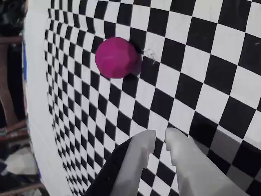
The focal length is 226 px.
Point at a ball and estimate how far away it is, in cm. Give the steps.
Position in the image: (117, 57)
Opposite edges: (97, 67), (134, 48)
Apparent span = sqrt((134 - 97)^2 + (67 - 48)^2) = 42 px
True span ≈ 3.3 cm
Distance = focal length * true span / apparent span = 226 * 3.3 / 42 = 17.8 cm
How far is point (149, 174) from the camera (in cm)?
20.6
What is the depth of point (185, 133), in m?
0.160
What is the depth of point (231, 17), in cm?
11.8
